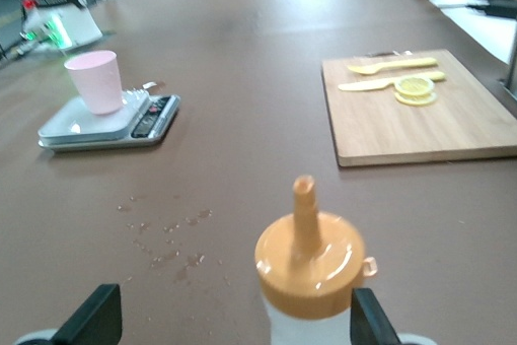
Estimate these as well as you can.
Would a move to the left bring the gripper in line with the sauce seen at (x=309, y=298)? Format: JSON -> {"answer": false}
